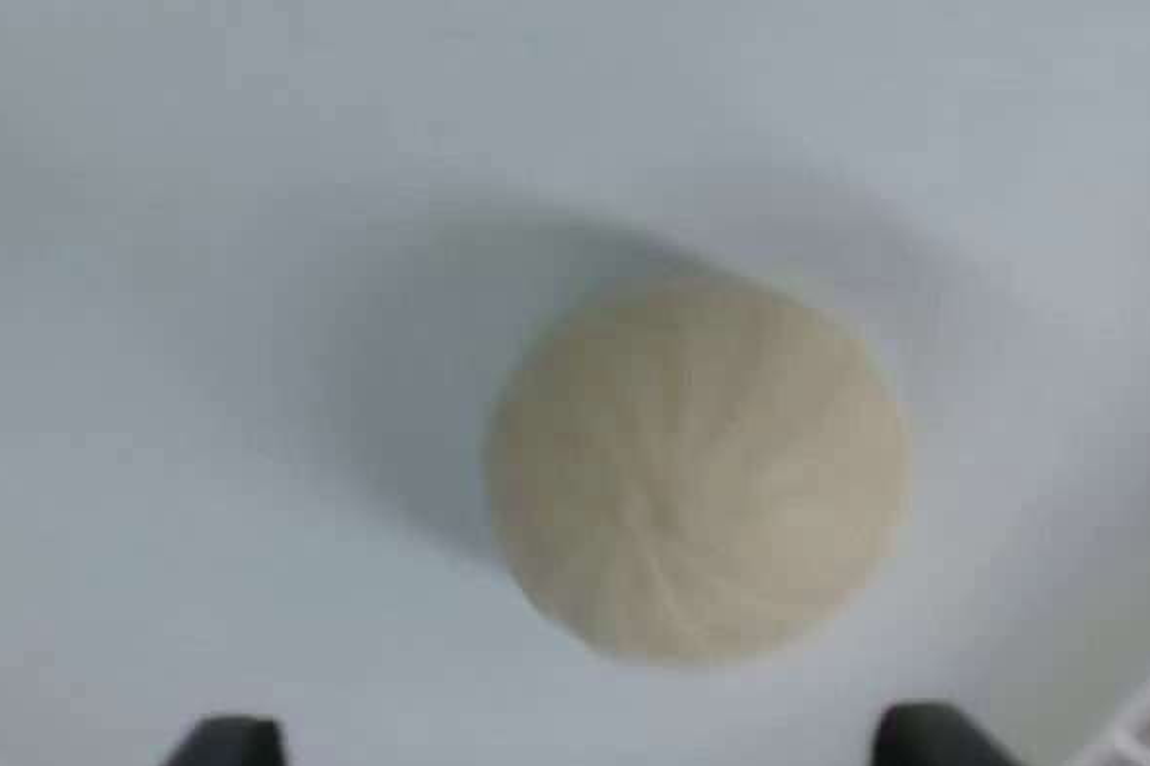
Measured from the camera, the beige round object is 20.7 cm away.
